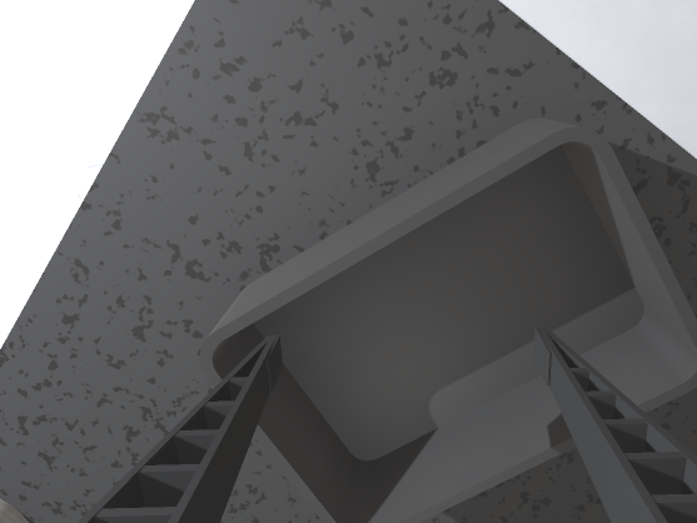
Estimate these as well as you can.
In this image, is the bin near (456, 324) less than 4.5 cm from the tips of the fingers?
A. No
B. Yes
A
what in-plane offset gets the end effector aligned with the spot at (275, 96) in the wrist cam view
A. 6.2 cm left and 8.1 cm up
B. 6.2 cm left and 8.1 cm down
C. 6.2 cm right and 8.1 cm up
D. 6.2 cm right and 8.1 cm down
A
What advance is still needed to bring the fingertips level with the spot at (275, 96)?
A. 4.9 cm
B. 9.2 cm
B
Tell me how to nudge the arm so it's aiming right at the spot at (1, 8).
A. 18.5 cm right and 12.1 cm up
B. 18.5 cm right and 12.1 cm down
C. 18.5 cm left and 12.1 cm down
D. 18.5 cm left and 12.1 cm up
D
